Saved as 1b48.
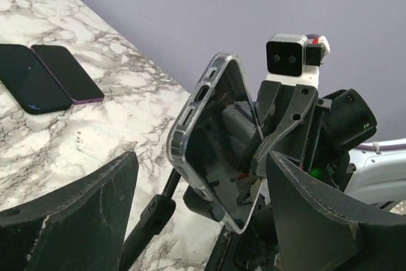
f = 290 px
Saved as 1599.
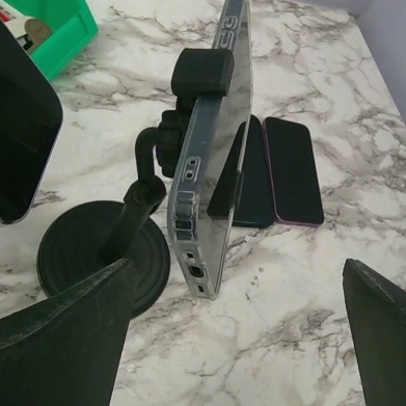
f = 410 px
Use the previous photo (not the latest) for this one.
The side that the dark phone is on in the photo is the left.
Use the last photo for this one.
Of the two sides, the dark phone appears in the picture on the right.
